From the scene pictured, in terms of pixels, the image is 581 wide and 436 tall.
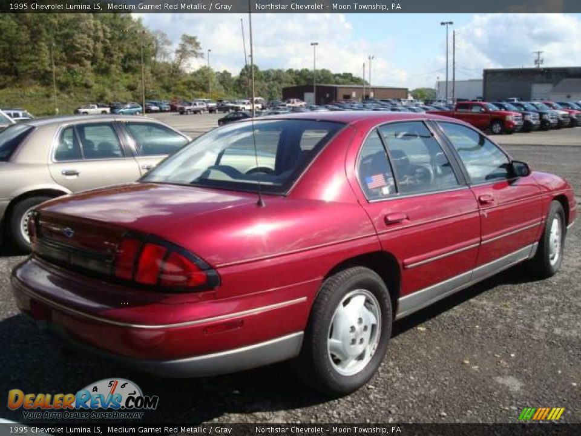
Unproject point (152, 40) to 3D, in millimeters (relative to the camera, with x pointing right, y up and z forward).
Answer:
(-17600, 22530, 72500)

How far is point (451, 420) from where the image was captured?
2.89m

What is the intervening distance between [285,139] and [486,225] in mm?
1603

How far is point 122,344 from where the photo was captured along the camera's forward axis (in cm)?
250

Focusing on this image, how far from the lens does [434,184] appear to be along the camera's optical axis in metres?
3.85

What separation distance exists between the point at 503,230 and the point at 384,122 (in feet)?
4.48

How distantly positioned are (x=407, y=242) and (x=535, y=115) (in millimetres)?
33666

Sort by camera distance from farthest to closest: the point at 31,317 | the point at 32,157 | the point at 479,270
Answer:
1. the point at 32,157
2. the point at 479,270
3. the point at 31,317

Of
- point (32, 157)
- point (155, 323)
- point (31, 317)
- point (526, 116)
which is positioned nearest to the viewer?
point (155, 323)

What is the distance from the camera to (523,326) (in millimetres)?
4141

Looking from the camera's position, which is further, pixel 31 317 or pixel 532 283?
pixel 532 283

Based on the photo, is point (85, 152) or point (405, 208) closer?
point (405, 208)

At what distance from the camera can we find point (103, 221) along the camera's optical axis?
275 cm

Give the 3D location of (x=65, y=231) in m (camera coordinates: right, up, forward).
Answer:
(-1.17, -0.07, 2.96)

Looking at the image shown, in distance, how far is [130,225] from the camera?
265 cm

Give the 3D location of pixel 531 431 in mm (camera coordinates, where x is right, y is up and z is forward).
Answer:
(1191, -1053, 2812)

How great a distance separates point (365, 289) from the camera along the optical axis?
317 centimetres

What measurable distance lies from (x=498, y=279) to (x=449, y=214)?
185 cm

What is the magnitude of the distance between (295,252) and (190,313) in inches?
23.8

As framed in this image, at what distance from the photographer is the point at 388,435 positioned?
2768 millimetres

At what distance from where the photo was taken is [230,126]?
166 inches

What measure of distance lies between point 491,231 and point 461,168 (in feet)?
1.68

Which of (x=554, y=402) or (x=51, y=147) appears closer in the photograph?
(x=554, y=402)
